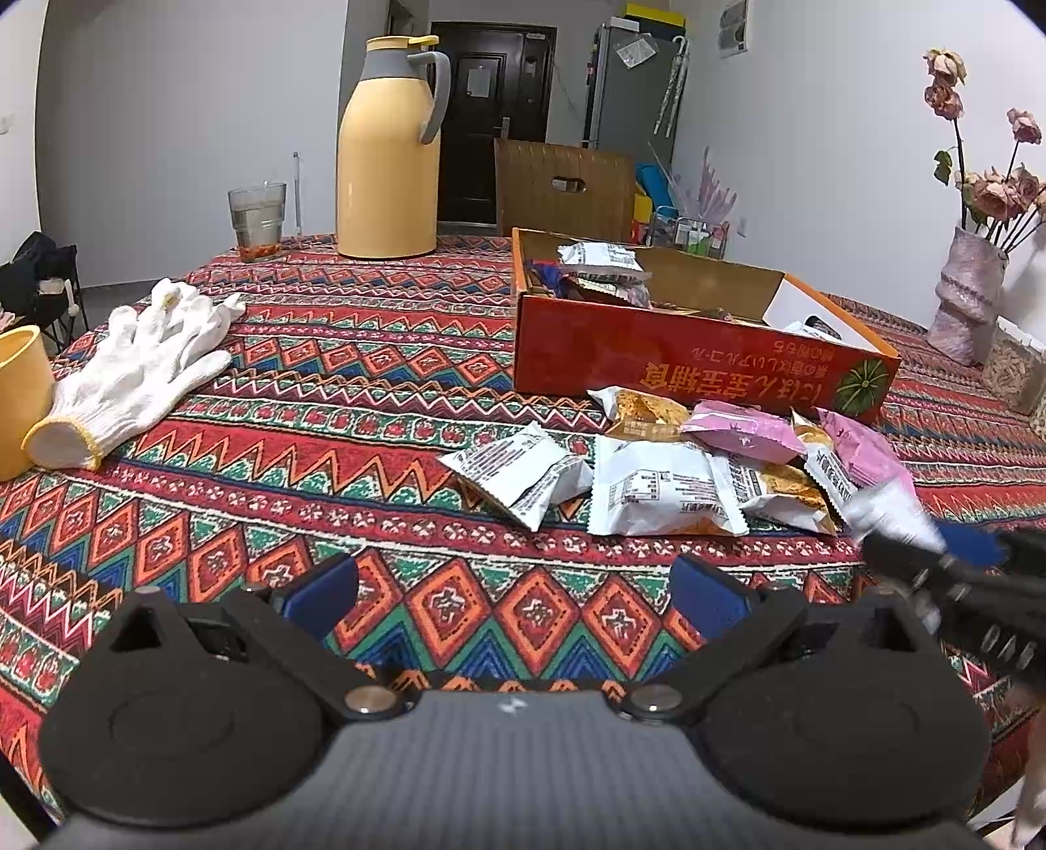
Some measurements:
If a lid made to fit the yellow thermos jug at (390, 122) were put over the white snack packet at (648, 488), would it be too small?
Answer: no
If you cut the photo vertically between the yellow thermos jug and the white snack packet at (648, 488), would the white snack packet at (648, 488) be on the left-hand piece?
Answer: no
To make the yellow thermos jug bump the white snack packet at (648, 488) by a sideways shove, should the shove go leftward or rightward, as the camera sees it?
Answer: rightward
Pulled directly away from the camera, would the yellow thermos jug lead the way ahead of the white snack packet at (648, 488)?
Answer: yes
Suppose a leash fixed at the camera lets a toy go as far as the white snack packet at (648, 488) at most. Could the toy get to the yellow thermos jug?
Answer: no
From a fixed spot the same distance from both, which of the white snack packet at (648, 488) or the yellow thermos jug would need less zoom to fill the frame?
Answer: the yellow thermos jug
